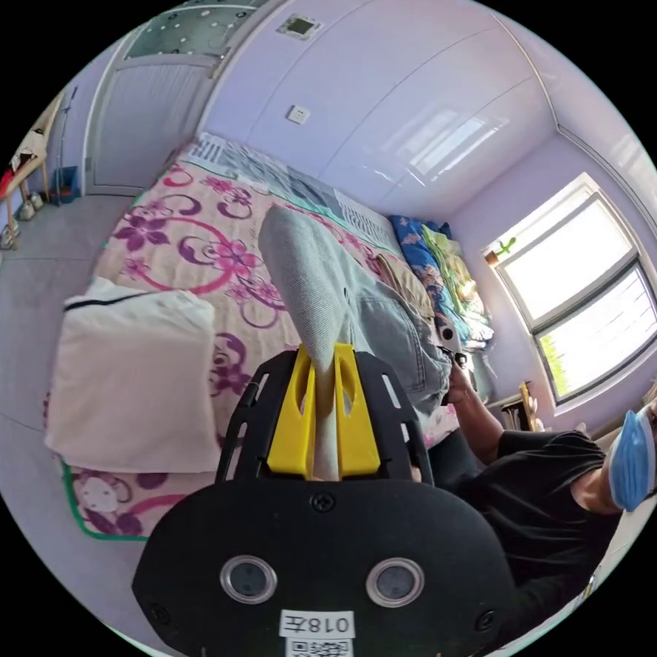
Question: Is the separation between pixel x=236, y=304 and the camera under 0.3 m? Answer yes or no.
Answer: No.

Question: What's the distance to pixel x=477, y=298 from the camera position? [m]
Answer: 1.5 m.

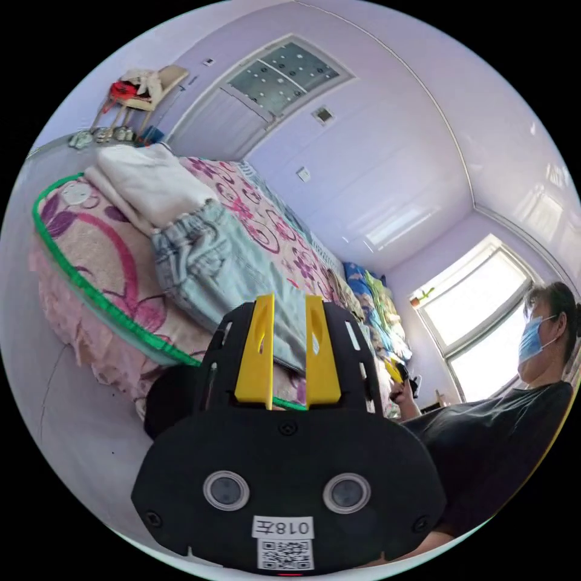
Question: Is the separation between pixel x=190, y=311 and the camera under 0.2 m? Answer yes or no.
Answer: No.

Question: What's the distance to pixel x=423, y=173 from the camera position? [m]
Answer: 1.5 m.

